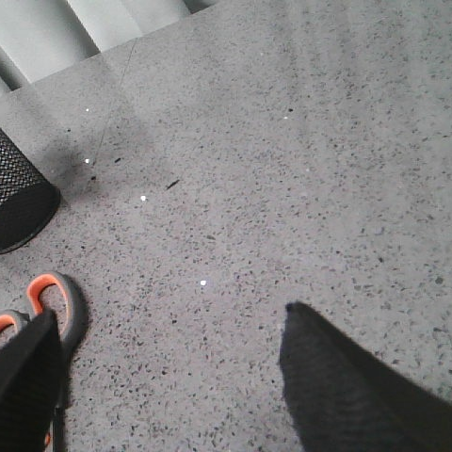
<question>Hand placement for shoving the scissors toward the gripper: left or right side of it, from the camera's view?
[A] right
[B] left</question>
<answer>B</answer>
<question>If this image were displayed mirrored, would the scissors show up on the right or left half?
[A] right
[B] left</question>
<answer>A</answer>
